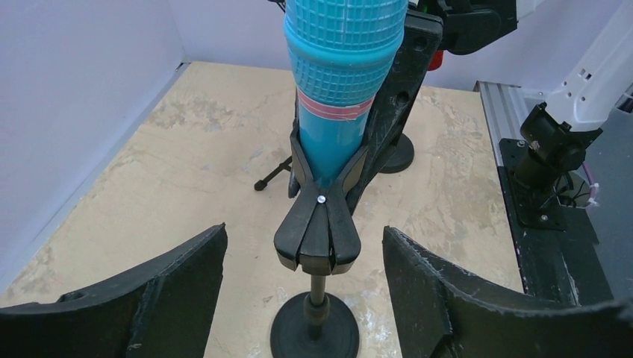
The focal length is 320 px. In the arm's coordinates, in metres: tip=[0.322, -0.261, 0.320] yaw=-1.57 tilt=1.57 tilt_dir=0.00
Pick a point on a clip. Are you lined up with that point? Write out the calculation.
Clip: pixel (316, 231)
Where the gripper would land if it went straight down: (304, 239)
Error right in the image ≈ 0.005 m
Error up in the image ≈ 0.005 m
Image right, in the arm's axes = (cos(yaw), sin(yaw)) = (cos(-1.57), sin(-1.57)) = (0.001, -1.000)
Image up, in the arm's axes = (-sin(yaw), cos(yaw)) = (1.000, 0.001)
Move = error right × image right + error up × image up = 0.005 × (0.001, -1.000) + 0.005 × (1.000, 0.001) = (0.005, -0.005) m
Target = tip + move = (0.322, -0.261) + (0.005, -0.005) = (0.327, -0.266) m
Length of the move = √(0.005² + (-0.005)²) = 0.007 m
Lined up (within 0.02 m)? 0.007 < 0.02, so yes
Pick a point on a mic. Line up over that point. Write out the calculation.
Mic: pixel (340, 89)
Where the gripper would land if it went straight down: (304, 239)
Error right in the image ≈ 0.017 m
Error up in the image ≈ 0.043 m
Image right, in the arm's axes = (cos(yaw), sin(yaw)) = (cos(-1.57), sin(-1.57)) = (0.001, -1.000)
Image up, in the arm's axes = (-sin(yaw), cos(yaw)) = (1.000, 0.001)
Move = error right × image right + error up × image up = 0.017 × (0.001, -1.000) + 0.043 × (1.000, 0.001) = (0.043, -0.017) m
Target = tip + move = (0.322, -0.261) + (0.043, -0.017) = (0.365, -0.278) m
Length of the move = √(0.043² + (-0.017)²) = 0.046 m
Already lined up (within 0.02 m)? 0.046 ≥ 0.02, so no
